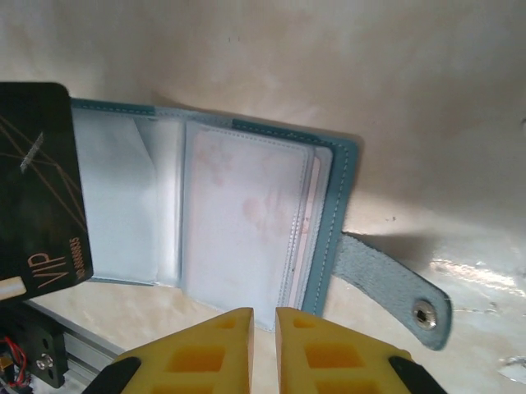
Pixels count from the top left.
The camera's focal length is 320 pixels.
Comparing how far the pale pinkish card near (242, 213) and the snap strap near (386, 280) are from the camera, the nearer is the snap strap.
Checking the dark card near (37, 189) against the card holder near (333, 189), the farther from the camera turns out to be the card holder.
